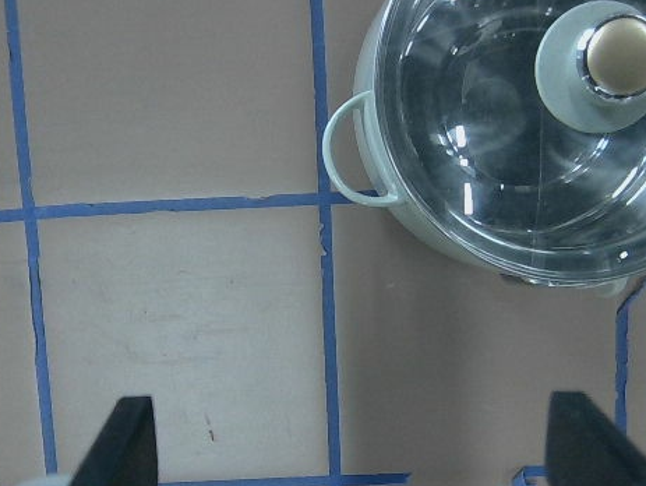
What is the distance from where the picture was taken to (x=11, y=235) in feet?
1.702

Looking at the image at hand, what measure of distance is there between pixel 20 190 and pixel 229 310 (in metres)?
0.193

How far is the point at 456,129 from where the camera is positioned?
1.548ft

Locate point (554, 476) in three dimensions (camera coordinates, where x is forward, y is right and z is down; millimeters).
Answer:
(142, 50, 51)

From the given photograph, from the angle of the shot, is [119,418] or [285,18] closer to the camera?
[119,418]

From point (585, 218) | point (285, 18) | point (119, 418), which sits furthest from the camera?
point (285, 18)

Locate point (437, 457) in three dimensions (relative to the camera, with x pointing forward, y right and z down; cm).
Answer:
(54.2, 9.5, 17.8)

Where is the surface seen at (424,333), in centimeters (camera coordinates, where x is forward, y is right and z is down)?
(53.2, 8.3, 7.3)

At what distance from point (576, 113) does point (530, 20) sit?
0.126m

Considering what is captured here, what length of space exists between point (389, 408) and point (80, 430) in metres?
0.257

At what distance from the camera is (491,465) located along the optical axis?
0.543m

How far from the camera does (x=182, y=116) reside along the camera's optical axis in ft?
1.687

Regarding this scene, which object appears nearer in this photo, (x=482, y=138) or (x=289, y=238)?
(x=482, y=138)

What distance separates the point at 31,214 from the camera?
1.699 feet

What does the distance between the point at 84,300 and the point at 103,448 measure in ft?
1.429

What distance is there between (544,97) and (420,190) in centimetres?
8.6

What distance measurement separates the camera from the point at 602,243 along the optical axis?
0.410m

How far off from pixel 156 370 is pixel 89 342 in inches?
2.33

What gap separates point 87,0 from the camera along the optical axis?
50.5 centimetres

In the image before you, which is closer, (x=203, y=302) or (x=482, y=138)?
(x=482, y=138)

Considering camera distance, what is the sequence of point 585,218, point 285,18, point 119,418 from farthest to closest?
point 285,18, point 585,218, point 119,418

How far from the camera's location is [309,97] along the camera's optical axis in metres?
0.515

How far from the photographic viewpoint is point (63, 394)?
0.531m
